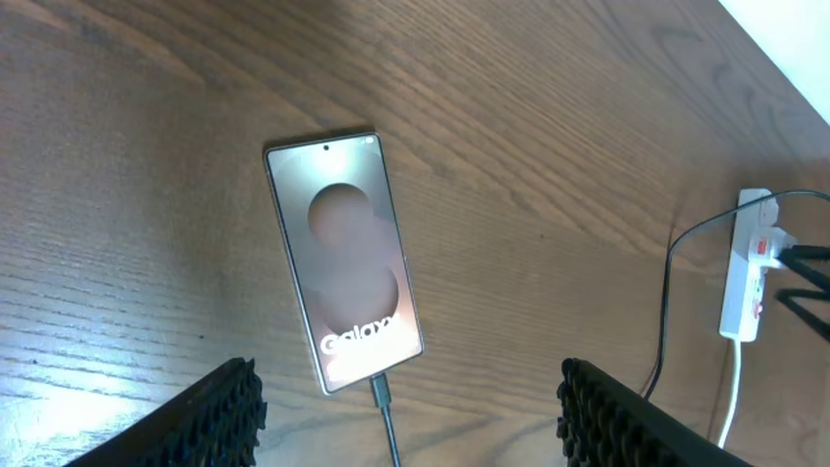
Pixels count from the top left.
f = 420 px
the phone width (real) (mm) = 76
